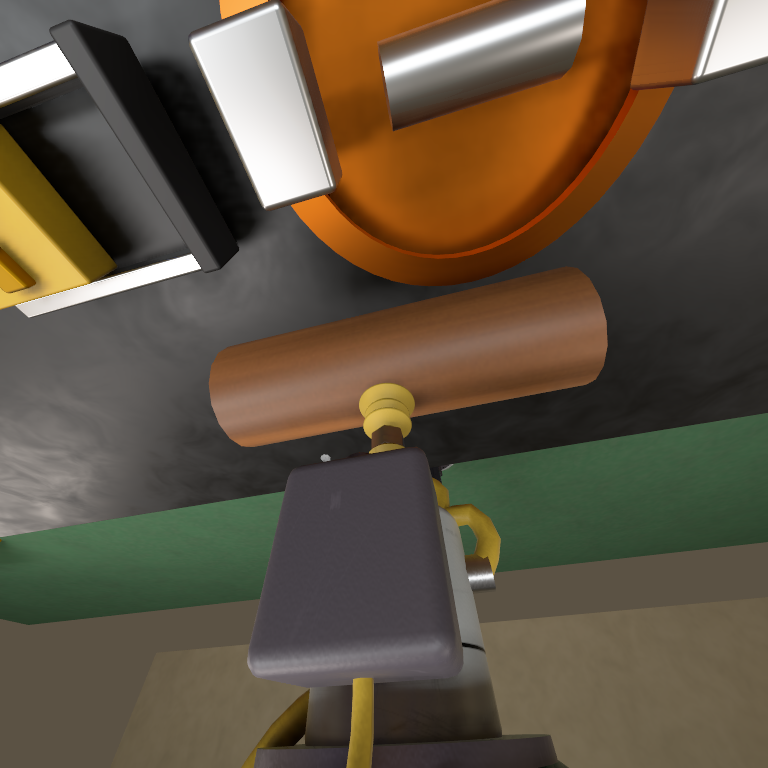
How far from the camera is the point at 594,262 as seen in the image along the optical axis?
23.5 centimetres

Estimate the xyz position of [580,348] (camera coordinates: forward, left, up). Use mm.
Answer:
(121, -78, 14)

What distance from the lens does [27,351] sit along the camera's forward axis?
273 mm

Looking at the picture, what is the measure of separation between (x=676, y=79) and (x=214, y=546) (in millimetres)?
3321

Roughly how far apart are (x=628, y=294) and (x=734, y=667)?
6.822m

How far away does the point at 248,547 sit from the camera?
2663 mm

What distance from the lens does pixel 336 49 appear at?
0.102 meters

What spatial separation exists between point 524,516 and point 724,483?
54.34 inches

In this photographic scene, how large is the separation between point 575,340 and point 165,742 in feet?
26.351

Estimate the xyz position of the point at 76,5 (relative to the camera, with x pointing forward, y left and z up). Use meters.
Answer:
(0.146, 0.147, 0.181)

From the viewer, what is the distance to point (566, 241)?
8.83 inches

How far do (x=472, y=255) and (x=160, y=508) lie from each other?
0.558 metres

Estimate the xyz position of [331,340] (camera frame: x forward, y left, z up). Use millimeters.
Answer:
(137, 24, 20)

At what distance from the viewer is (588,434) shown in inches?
14.79

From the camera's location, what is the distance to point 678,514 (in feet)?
8.168

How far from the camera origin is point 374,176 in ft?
0.411

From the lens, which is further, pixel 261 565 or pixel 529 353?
pixel 261 565

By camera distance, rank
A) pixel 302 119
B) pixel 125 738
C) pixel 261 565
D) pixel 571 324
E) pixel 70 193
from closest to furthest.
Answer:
pixel 302 119 → pixel 571 324 → pixel 70 193 → pixel 261 565 → pixel 125 738

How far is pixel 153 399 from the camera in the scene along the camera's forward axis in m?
0.315

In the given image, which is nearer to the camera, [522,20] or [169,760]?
[522,20]

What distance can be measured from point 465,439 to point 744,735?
6.603m

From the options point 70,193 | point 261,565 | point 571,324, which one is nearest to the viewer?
point 571,324
